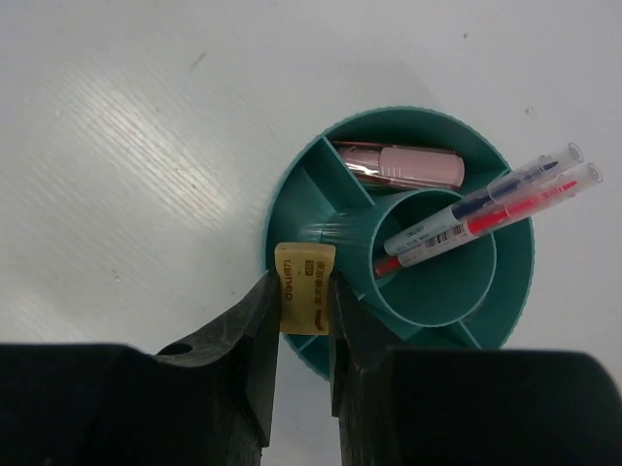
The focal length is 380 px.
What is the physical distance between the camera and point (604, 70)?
1.097ft

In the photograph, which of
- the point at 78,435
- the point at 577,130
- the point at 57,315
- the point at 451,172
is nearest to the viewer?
the point at 78,435

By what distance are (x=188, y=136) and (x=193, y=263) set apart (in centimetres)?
8.6

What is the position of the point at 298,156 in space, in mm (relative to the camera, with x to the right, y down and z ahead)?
(-9, -34, 176)

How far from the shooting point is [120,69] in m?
0.245

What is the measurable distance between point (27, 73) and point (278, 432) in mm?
266

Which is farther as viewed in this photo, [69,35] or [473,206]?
[69,35]

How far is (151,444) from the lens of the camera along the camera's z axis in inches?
1.35

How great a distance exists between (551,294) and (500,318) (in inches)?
5.89

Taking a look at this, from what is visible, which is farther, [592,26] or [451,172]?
[592,26]

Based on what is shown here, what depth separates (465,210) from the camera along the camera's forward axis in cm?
16.7

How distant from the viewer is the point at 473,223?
0.547ft

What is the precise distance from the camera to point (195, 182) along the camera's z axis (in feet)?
0.841

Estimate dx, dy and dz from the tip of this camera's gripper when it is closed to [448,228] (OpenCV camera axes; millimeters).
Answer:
(65, -20, 26)

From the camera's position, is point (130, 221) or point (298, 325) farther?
point (130, 221)

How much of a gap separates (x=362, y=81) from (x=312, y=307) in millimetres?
201

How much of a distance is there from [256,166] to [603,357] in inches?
13.58

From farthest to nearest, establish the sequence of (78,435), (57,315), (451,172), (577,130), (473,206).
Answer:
1. (577,130)
2. (57,315)
3. (451,172)
4. (473,206)
5. (78,435)

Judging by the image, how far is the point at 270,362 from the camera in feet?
0.249

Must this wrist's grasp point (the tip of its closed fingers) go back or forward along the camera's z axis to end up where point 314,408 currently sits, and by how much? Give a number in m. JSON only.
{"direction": "back", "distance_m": 0.096}

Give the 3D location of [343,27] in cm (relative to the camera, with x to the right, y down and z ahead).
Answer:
(1.8, -14.9, 27.9)

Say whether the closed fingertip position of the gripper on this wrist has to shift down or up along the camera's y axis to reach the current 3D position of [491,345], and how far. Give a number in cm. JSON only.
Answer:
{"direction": "down", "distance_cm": 4.4}

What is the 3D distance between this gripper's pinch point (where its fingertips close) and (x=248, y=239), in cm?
12.4

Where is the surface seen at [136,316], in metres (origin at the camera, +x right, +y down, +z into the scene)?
(-0.120, 0.057, 0.249)

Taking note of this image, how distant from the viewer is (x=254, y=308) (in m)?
0.102

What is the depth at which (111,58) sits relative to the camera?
0.244 m

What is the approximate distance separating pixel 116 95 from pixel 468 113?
25.8cm
